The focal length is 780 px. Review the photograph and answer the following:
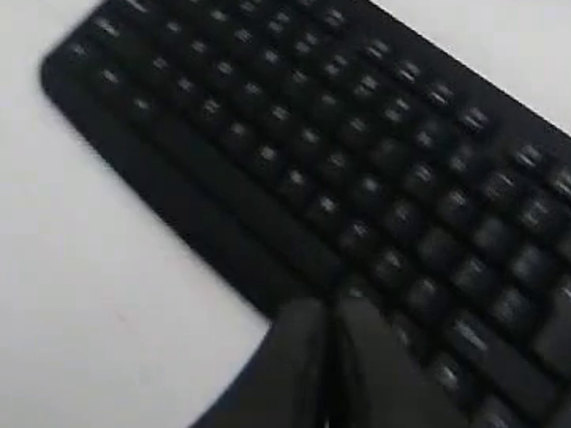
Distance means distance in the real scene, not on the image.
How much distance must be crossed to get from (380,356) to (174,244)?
0.929ft

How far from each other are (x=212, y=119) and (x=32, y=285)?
0.379 ft

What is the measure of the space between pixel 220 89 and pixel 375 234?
0.354 ft

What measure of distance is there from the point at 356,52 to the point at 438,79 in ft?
0.140

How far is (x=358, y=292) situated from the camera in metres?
0.325

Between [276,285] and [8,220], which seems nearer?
[276,285]

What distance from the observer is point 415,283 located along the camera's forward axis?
1.051ft

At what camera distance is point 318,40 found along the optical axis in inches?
14.76

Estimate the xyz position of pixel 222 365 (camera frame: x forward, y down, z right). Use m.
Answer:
(0.346, 0.066, -0.028)

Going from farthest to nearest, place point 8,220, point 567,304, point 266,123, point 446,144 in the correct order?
point 8,220, point 266,123, point 446,144, point 567,304

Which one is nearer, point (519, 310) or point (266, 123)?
point (519, 310)

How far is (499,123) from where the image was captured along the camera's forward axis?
339 mm

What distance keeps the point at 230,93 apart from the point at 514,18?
147mm

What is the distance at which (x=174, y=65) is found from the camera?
1.272 feet

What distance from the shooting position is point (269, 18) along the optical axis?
38.5 cm

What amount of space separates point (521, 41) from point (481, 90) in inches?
1.90

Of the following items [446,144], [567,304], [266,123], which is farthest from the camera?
[266,123]

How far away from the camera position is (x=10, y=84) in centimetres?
42.2

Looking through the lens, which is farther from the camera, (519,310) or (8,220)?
(8,220)

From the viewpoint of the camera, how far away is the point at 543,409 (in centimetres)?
29.5

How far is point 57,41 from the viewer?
1.348ft

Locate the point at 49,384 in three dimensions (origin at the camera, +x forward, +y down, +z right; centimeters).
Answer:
(35.8, 7.6, -10.5)

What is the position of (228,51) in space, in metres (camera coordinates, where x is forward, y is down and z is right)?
(0.383, -0.081, -0.028)
